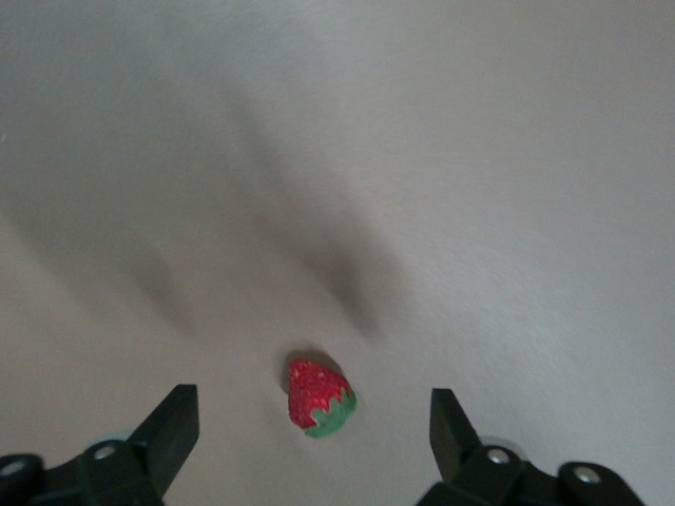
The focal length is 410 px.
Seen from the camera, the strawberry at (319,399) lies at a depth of 18.7 cm.
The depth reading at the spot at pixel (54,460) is 21.5 cm.
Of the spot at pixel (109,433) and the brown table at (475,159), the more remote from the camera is the spot at pixel (109,433).
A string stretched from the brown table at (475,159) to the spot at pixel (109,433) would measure 22.8 cm.
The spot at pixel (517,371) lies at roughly 20.1 cm from the camera.
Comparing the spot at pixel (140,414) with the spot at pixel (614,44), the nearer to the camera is the spot at pixel (614,44).
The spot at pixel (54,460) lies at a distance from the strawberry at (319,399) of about 15.1 cm.
